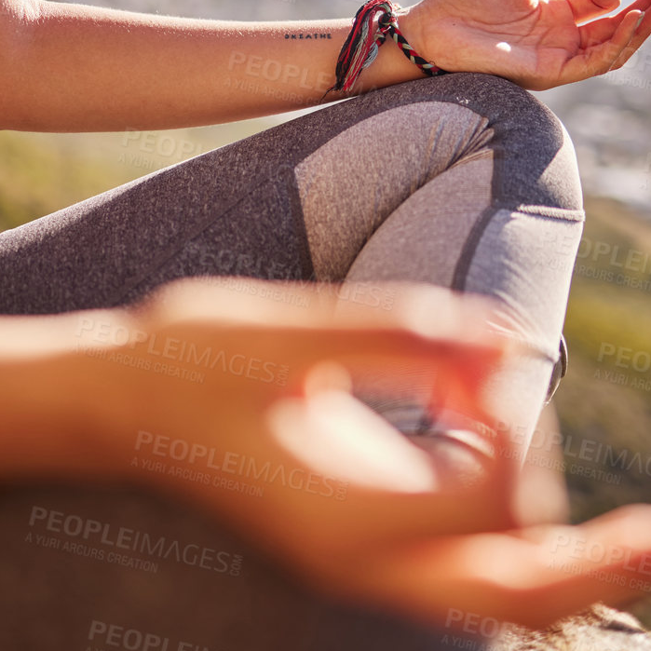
Q1. The red and black braided bracelet near (371,41) — depth?
A1. Roughly 69.9 cm.

Q2. what's the real distance pixel (247,264) to the red and black braided bracelet near (371,41)
A2. Roughly 16.4 cm.

Q3. Pixel (247,264) and pixel (122,96): which one is nearer to the camera?
A3. Pixel (247,264).

Q4. Distance of pixel (445,27) from the lens?
A4. Roughly 69.0 cm.

